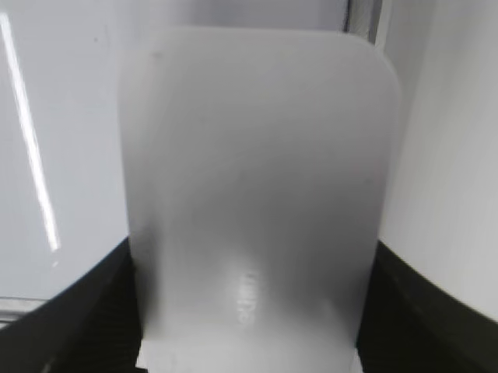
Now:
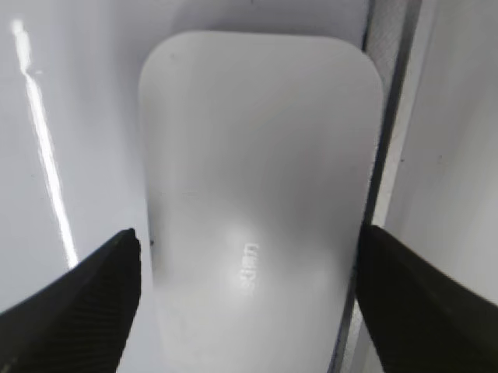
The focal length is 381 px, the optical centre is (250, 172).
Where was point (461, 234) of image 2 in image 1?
out of view
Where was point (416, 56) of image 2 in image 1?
out of view
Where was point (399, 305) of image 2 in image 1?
on the gripper
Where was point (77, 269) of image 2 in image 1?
on the gripper
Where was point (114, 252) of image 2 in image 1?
on the gripper
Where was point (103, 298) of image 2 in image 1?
on the gripper
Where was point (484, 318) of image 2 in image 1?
on the gripper
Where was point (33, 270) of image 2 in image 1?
[71, 20]
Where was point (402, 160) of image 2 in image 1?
out of view
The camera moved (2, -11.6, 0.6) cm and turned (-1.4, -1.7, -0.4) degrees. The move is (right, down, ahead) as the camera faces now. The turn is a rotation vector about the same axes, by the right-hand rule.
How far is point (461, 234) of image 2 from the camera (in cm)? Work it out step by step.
Match in image 1: out of view, so can't triangulate
Depth by eye ≈ 14.7 cm
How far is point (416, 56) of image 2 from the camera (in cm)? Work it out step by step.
Match in image 1: out of view, so can't triangulate
Depth by eye ≈ 11.8 cm
